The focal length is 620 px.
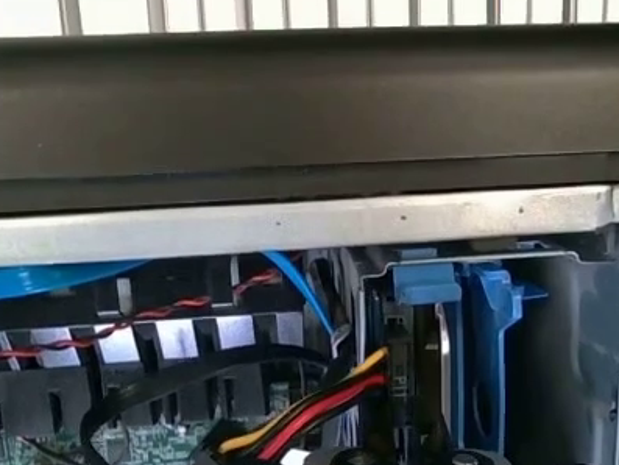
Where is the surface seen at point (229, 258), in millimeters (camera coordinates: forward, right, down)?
(203, -26, 8)

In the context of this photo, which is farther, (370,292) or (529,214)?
(370,292)

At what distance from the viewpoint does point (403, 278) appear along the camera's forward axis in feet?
0.512

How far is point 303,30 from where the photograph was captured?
0.462ft

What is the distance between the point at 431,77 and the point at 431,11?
0.610ft

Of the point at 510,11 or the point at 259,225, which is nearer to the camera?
the point at 259,225

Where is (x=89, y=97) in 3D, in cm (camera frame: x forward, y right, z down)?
(13.2, -4.6, -2.8)

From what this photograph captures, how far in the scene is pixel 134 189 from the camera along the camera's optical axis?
0.136 m

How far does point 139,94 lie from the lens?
132 millimetres

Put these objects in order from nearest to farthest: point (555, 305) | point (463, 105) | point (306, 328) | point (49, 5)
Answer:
point (463, 105), point (555, 305), point (306, 328), point (49, 5)

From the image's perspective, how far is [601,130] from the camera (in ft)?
0.449

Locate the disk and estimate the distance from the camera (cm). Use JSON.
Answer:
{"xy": [429, 372], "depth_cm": 16.5}

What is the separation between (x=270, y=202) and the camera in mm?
138

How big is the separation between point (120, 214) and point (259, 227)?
30mm

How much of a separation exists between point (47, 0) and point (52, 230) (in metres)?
0.202

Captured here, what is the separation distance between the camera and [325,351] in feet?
0.713

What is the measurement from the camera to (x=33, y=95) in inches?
5.18

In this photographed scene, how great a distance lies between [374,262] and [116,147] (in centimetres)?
7.1
